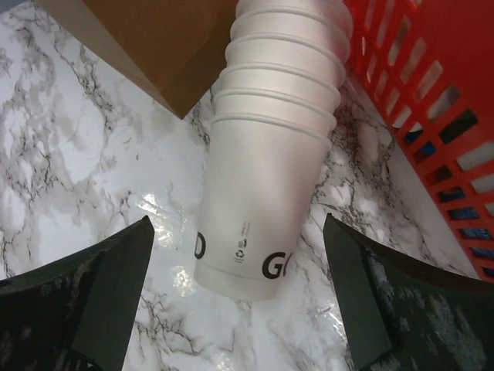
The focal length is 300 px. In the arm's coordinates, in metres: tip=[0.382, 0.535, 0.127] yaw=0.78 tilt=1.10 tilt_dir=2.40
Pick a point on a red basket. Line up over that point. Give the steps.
Red basket: at (422, 57)
Where the gripper would land: (243, 232)
Error right in the image: about 0.099 m
Error up in the image: about 0.085 m
Image right, in the arm's axes = (cos(yaw), sin(yaw)) = (cos(0.78), sin(0.78)) = (0.711, 0.703)
Image up, in the arm's axes = (-sin(yaw), cos(yaw)) = (-0.703, 0.711)
Move = error right * image right + error up * image up = 0.099 * (0.711, 0.703) + 0.085 * (-0.703, 0.711) = (0.011, 0.130) m
Goal = tip + move = (0.382, 0.535) + (0.011, 0.130) = (0.393, 0.665) m
Length of the move = sqrt(0.011^2 + 0.130^2) = 0.130 m
Lined up before the move (within 0.02 m)? 0.130 >= 0.02, so no
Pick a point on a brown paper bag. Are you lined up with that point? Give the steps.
Brown paper bag: at (165, 44)
Where the gripper would land: (243, 232)
Error right in the image: about -0.049 m
Error up in the image: about 0.121 m
Image right, in the arm's axes = (cos(yaw), sin(yaw)) = (cos(0.78), sin(0.78)) = (0.711, 0.703)
Image up, in the arm's axes = (-sin(yaw), cos(yaw)) = (-0.703, 0.711)
Move = error right * image right + error up * image up = -0.049 * (0.711, 0.703) + 0.121 * (-0.703, 0.711) = (-0.120, 0.052) m
Goal = tip + move = (0.382, 0.535) + (-0.120, 0.052) = (0.262, 0.587) m
Length of the move = sqrt((-0.120)^2 + 0.052^2) = 0.131 m
Lined up (within 0.02 m)? 0.131 >= 0.02, so no
